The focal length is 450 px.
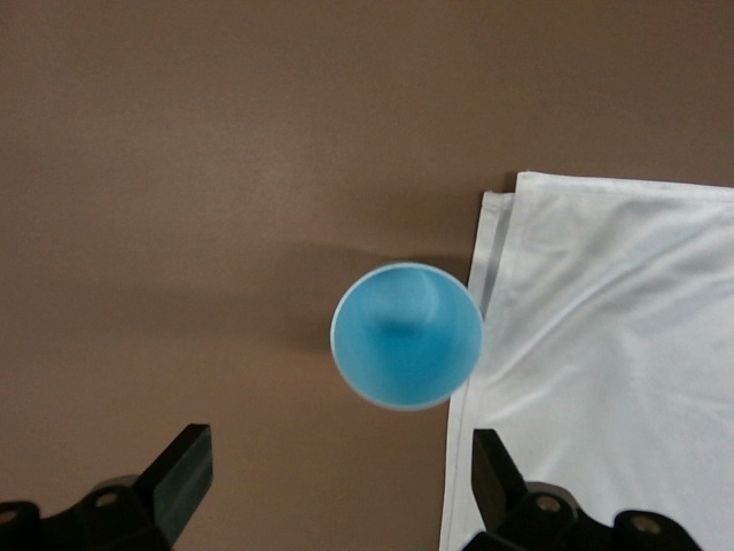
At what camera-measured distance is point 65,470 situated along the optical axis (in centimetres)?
32.8

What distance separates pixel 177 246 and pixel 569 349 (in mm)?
277

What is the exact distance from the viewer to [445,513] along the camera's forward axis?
33.0 cm

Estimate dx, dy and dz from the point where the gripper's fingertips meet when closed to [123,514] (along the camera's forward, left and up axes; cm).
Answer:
(-6.6, 4.5, 1.0)

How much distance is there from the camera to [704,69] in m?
0.275

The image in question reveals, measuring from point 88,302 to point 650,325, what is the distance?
0.387 meters

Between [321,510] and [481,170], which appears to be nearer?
[481,170]

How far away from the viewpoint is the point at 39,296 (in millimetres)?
305

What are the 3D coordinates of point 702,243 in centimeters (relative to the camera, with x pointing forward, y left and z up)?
(29.0, -21.9, 2.4)

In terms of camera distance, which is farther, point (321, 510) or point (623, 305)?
point (321, 510)

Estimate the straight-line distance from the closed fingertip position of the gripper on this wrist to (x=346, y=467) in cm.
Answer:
17.8

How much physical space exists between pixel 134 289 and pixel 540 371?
0.286 meters

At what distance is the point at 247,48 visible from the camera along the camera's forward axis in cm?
27.7

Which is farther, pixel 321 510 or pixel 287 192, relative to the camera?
pixel 321 510

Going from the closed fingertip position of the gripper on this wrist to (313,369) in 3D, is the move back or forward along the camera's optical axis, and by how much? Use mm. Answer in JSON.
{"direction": "forward", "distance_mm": 148}

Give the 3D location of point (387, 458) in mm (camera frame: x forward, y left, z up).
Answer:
(324, -12, -130)

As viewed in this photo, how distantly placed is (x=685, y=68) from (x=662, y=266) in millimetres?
125

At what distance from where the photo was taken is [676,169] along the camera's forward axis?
0.935 feet

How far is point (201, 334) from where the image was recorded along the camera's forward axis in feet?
1.014

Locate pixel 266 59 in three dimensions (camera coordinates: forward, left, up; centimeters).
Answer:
(27.8, 6.5, 13.9)

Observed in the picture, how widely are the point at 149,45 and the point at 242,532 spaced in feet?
1.138

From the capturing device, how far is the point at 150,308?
30.6 cm

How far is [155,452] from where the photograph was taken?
32.5 cm

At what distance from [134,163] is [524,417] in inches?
12.50

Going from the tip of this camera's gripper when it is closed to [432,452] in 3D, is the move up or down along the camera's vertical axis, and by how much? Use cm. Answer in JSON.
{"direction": "down", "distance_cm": 6.3}
